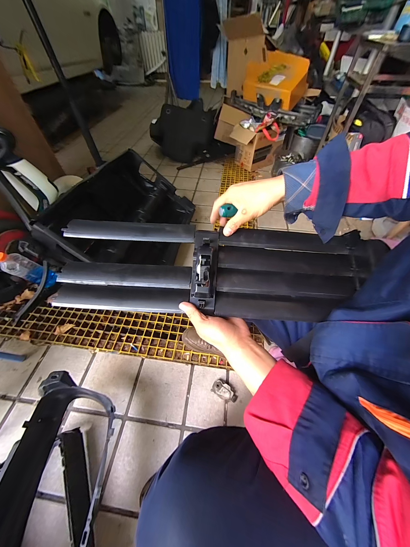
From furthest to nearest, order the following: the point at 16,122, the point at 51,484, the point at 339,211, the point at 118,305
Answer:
1. the point at 16,122
2. the point at 51,484
3. the point at 118,305
4. the point at 339,211

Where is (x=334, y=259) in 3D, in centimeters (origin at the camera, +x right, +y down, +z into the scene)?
(28.1, -3.1, 41.9)

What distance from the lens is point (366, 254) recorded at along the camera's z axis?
41.0cm

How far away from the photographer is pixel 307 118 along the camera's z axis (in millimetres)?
1560

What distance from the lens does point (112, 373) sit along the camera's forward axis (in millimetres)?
785

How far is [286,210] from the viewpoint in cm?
38.1

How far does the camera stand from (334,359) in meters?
0.301

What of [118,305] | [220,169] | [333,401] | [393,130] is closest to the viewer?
[333,401]

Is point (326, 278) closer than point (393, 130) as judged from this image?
Yes

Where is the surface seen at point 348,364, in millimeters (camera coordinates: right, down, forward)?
(214, 135, 287)

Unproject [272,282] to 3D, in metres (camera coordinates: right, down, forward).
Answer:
(0.139, 0.018, 0.396)

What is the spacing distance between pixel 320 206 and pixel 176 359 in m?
0.760

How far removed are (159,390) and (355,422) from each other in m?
0.672

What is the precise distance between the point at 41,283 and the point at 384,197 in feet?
4.493

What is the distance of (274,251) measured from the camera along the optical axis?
412mm

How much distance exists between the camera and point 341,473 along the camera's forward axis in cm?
21.0

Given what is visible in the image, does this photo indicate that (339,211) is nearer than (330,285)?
Yes

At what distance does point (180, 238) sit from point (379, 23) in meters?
2.069

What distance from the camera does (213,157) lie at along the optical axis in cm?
204.1

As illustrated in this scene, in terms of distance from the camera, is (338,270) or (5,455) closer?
(338,270)

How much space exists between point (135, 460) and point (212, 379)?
349 millimetres

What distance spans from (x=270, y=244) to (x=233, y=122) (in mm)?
2070

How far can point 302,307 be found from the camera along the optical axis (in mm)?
389
